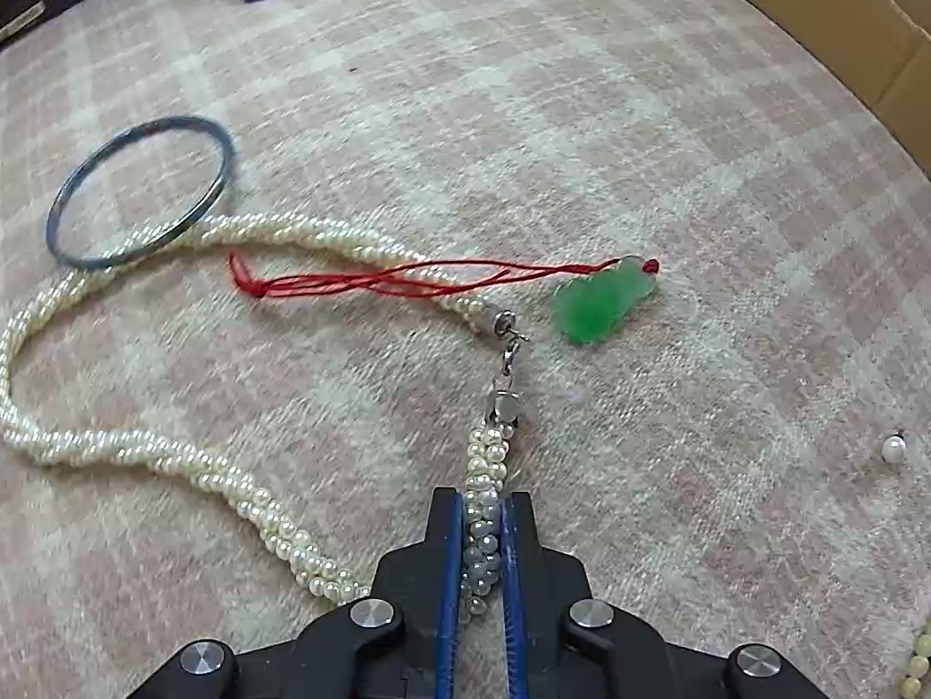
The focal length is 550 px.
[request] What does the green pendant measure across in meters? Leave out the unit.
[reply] 0.016
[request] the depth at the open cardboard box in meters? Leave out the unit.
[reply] 0.171
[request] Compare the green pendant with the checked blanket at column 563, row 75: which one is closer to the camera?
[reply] green pendant
